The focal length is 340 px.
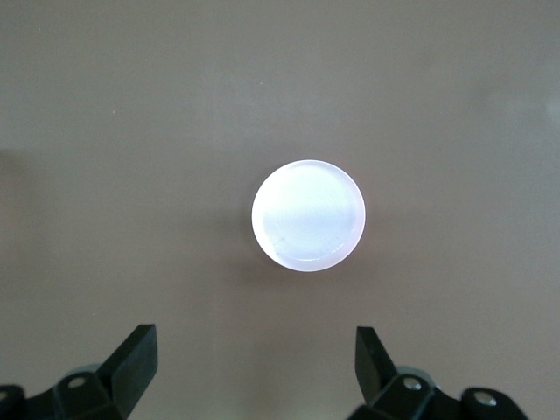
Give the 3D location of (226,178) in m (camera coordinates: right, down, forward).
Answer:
(-0.093, -0.055, 0.562)

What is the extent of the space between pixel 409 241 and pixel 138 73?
1.720ft

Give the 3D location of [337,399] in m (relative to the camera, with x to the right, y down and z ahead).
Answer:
(0.102, 0.349, 0.624)

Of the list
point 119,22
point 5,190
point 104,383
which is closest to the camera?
point 104,383

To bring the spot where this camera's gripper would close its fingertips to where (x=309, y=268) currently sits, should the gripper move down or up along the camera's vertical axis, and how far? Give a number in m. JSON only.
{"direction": "down", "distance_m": 0.036}

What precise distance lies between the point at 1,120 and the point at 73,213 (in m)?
0.18

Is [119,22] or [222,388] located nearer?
[119,22]

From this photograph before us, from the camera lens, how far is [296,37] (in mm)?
529

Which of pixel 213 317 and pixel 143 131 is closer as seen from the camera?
pixel 143 131

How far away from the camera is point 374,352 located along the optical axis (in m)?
0.13

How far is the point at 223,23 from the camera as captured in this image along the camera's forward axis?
52.5cm

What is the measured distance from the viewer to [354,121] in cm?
55.0

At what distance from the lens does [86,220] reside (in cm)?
56.9

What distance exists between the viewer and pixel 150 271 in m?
0.58

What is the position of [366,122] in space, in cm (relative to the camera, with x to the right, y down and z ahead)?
(13.7, -14.6, 55.0)

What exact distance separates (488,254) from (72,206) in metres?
0.72

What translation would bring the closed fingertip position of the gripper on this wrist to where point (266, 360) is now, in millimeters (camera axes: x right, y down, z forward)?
(-18, 209, 447)

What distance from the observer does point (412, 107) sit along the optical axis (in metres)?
0.55

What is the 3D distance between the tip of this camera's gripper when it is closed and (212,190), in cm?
42.5

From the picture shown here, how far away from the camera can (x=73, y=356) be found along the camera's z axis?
1.991 ft

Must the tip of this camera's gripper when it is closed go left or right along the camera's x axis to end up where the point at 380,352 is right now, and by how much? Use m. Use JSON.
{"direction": "right", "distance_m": 0.048}

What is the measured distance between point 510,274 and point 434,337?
0.570ft

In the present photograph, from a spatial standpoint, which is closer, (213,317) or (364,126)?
(364,126)

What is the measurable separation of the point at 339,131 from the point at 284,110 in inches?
3.72

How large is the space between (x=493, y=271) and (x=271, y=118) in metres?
0.47

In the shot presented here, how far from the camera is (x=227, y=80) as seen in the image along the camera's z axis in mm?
538

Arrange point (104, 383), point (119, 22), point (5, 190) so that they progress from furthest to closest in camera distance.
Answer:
point (5, 190), point (119, 22), point (104, 383)
